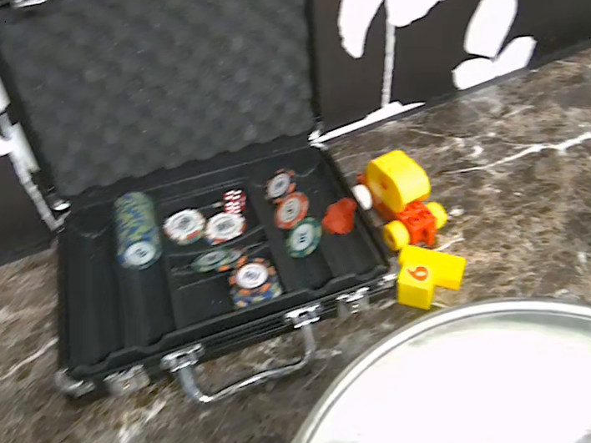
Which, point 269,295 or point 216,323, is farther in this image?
point 269,295

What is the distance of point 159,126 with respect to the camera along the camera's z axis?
1.912ft

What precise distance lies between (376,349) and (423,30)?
0.52 meters

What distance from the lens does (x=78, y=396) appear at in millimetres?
485

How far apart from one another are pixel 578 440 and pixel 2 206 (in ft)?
1.85

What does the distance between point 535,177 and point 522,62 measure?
10.60 inches

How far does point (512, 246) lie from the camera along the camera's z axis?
1.818ft

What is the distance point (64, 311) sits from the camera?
0.51 metres

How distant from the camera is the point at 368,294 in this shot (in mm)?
495

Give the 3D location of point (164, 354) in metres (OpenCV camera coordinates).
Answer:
(-0.105, 0.098, 0.464)

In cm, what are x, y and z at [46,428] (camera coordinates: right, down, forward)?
(-19.9, 15.4, 47.0)

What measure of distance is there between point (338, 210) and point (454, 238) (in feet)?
0.40

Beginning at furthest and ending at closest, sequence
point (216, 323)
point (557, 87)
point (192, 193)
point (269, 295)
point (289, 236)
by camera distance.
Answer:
point (557, 87), point (192, 193), point (289, 236), point (269, 295), point (216, 323)

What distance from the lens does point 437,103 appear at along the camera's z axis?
0.75 meters

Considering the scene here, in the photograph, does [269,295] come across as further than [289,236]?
No

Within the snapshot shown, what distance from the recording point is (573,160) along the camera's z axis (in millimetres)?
637

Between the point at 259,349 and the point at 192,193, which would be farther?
the point at 192,193

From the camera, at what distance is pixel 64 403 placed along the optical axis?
1.587 ft

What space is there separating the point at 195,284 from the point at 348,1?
34.7 centimetres

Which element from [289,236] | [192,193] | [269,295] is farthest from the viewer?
[192,193]

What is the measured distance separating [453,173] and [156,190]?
333mm

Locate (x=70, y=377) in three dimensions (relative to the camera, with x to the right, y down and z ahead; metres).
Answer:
(-0.176, 0.113, 0.456)

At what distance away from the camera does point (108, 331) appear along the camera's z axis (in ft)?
1.65
